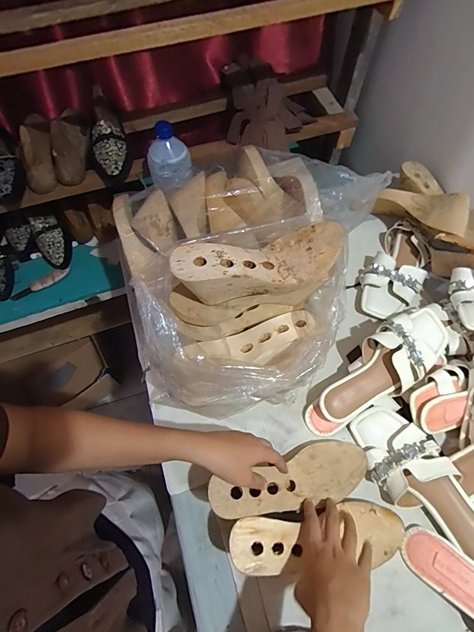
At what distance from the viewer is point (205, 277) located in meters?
0.40

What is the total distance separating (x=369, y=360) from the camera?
1.763 feet

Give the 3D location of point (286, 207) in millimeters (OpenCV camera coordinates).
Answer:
(78, -170, 528)

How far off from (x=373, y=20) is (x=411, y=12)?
0.228 ft

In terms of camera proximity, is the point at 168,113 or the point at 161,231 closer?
the point at 161,231

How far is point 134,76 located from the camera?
2.520 feet

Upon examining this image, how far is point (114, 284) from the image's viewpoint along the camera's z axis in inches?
33.01

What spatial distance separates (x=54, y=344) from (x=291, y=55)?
1.13 meters

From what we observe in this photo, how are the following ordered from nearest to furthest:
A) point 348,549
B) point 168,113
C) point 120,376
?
point 348,549 < point 168,113 < point 120,376

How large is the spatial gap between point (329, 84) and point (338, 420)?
2.845ft

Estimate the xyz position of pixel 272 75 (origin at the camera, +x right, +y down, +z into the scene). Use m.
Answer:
(0.084, -0.568, 0.792)

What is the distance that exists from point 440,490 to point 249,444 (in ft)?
0.97

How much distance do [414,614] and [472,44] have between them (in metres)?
0.89

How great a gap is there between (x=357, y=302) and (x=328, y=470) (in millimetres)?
308

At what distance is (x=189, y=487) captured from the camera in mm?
495

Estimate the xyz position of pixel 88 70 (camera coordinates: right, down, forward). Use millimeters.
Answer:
(-344, -569, 776)

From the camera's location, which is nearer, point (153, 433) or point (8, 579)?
point (8, 579)

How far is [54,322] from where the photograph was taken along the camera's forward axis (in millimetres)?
1188

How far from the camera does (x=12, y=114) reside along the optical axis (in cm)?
94.7

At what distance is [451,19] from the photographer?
60.2cm

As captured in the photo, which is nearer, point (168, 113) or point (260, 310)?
point (260, 310)

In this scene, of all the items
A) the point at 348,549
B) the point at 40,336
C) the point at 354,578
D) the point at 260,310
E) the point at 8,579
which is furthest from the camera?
the point at 40,336

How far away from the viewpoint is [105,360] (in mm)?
1275
